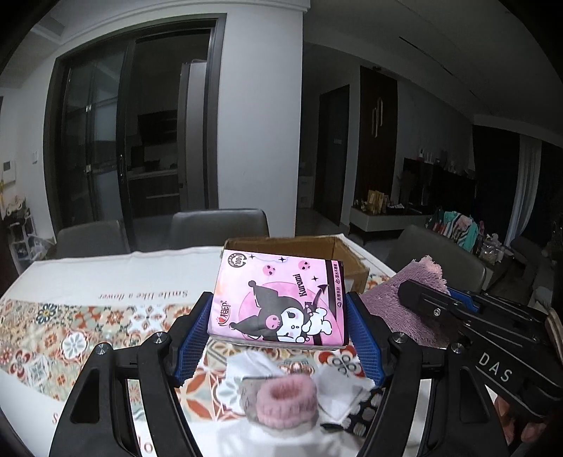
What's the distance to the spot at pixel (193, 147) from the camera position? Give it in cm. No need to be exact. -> Around 140 centimetres.
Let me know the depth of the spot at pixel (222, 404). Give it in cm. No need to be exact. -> Around 24 centimetres.
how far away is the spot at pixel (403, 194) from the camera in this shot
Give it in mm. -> Around 2571 millimetres.
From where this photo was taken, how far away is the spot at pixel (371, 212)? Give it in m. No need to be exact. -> Around 2.39 metres.
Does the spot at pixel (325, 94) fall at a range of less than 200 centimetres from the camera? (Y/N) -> N.
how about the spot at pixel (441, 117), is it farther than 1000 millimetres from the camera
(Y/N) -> Y.
